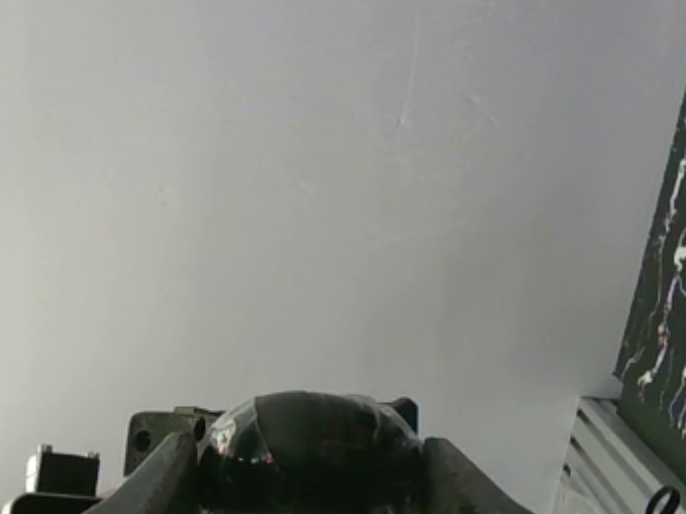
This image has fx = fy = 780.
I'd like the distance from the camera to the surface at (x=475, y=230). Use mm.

700 millimetres or so.

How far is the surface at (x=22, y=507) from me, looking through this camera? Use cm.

Estimated at 26.9 centimetres.

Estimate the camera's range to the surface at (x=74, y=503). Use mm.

Roughly 271 millimetres.

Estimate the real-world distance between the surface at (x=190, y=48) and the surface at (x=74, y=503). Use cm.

~45.6 centimetres

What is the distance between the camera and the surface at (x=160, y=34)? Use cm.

Somewhere near 64.4 centimetres.

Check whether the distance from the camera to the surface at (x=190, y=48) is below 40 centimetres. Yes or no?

no

